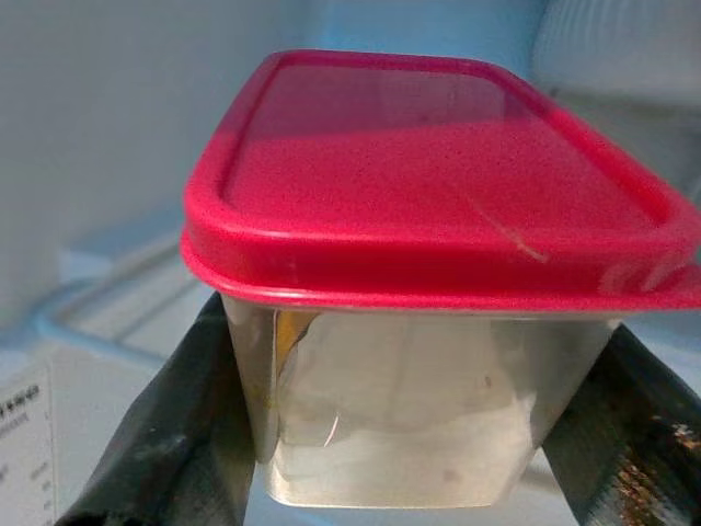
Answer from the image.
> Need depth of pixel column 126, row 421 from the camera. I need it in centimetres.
6.0 centimetres
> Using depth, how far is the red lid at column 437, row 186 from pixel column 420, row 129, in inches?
0.7 inches
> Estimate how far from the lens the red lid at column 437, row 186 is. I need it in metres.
0.061 metres
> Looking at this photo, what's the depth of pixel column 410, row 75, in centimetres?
9.9 centimetres
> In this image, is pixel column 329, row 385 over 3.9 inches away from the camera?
nope
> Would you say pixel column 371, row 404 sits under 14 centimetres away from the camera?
yep
